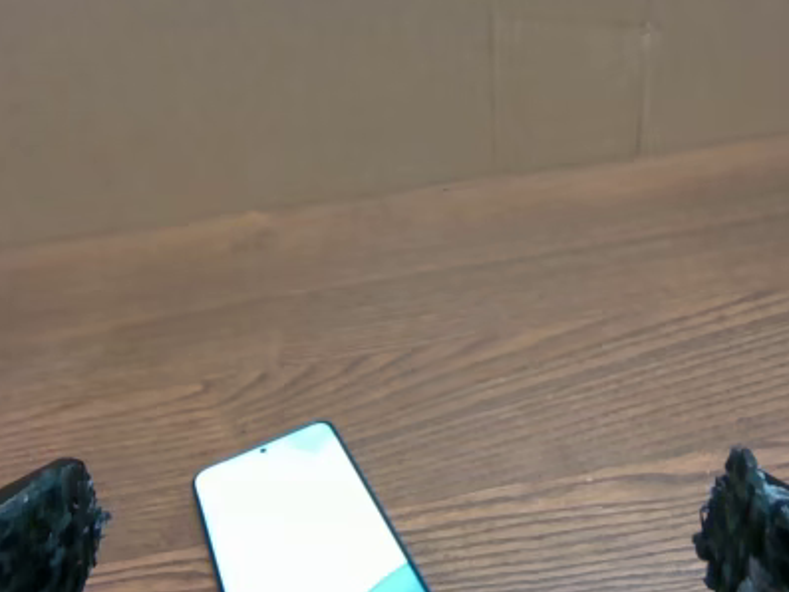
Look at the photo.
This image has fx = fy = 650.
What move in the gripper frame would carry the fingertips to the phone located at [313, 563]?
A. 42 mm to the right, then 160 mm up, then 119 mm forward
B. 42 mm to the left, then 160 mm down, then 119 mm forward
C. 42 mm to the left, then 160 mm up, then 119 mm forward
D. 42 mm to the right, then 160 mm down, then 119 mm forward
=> B
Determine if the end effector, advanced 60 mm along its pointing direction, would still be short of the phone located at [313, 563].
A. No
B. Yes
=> B
